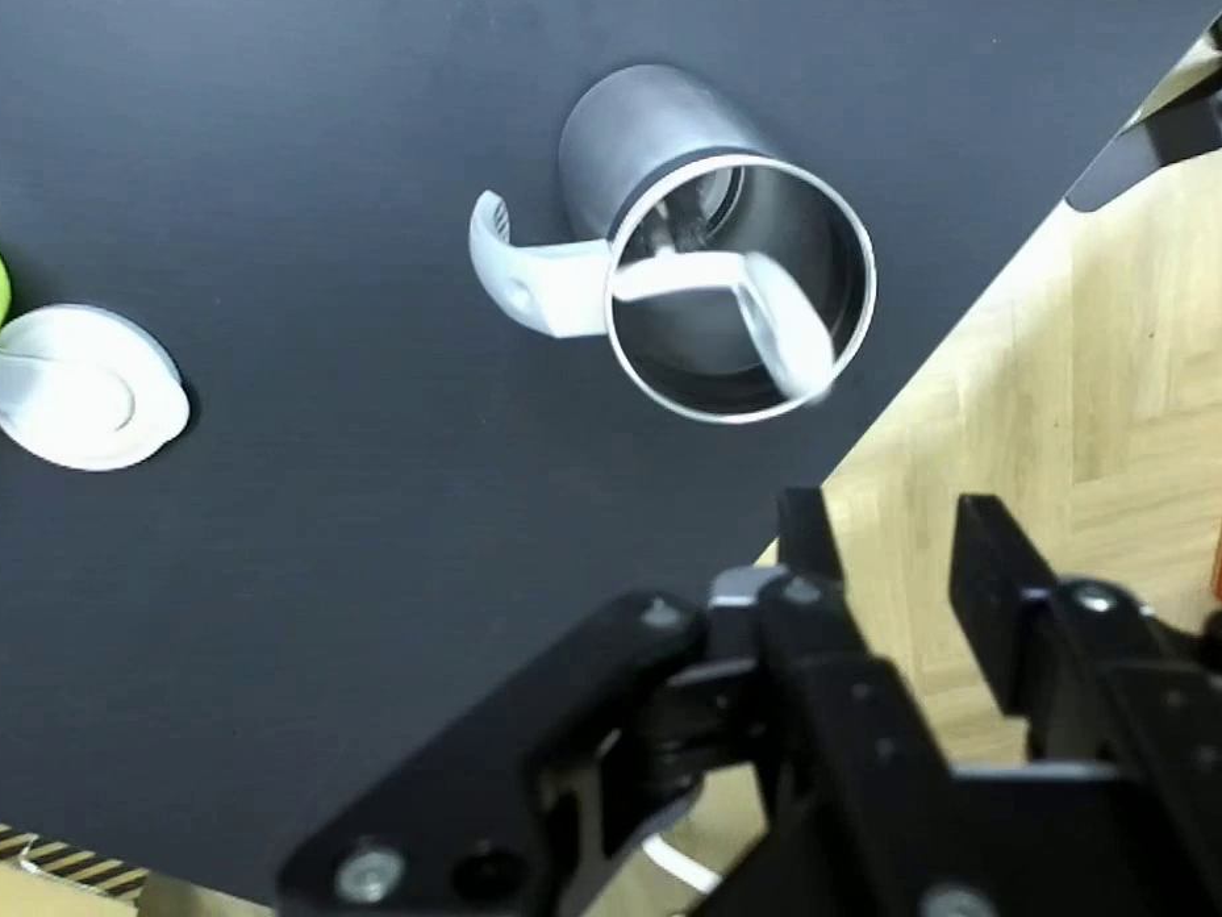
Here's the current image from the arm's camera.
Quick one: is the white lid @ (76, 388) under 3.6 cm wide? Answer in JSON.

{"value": false}

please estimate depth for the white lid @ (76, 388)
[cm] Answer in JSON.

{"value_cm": 47.9}

